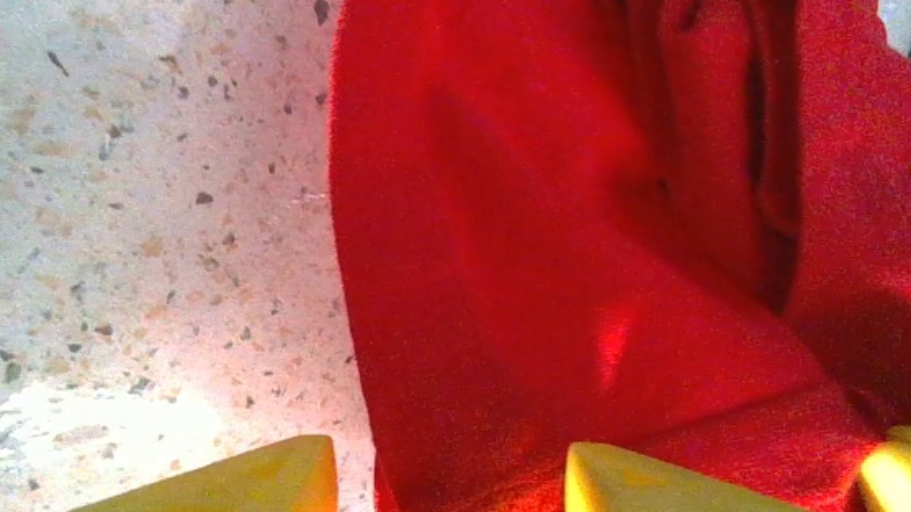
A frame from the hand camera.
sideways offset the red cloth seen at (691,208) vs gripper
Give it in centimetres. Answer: right: 5
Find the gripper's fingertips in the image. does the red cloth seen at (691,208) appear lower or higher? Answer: higher
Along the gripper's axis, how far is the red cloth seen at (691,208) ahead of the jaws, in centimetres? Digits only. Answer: 5
